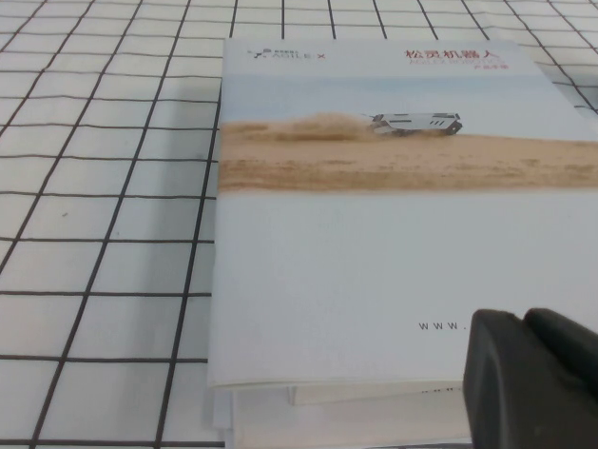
Query: What distance separates the booklet at (376,280) from the camera?
Result: 0.234 metres
Query: Please tell me the depth of the point at (379,277) as seen from the camera.
Result: 0.236 metres
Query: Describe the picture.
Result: A small stack of papers or booklets, the top one white with a brown band and red Chinese lettering, lies on a white surface with a black grid, with a dark gripper part at the lower right.
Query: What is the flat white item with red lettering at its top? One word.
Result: Booklet
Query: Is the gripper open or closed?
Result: It looks closed
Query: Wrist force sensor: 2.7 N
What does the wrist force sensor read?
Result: 2.7 N
